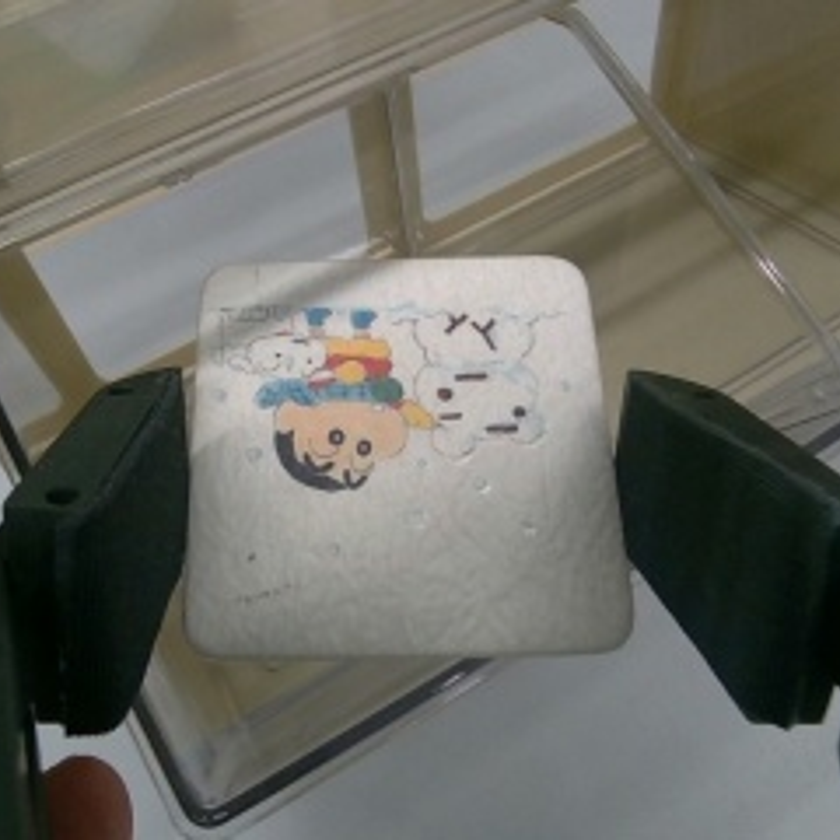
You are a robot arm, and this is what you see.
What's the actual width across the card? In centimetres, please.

5.1cm wide.

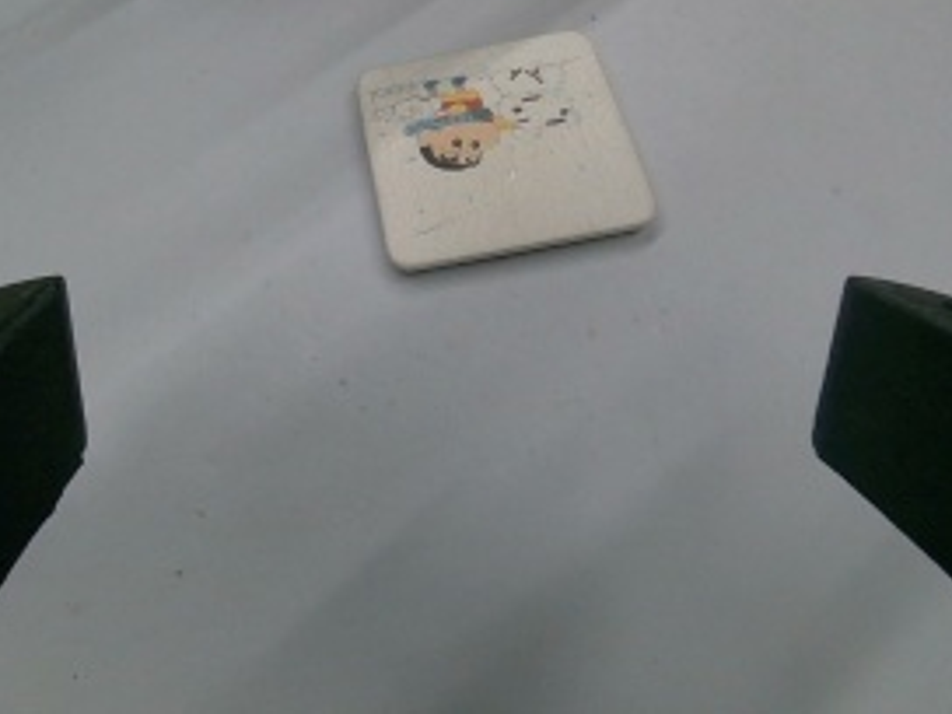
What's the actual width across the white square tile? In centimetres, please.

5.8cm wide.

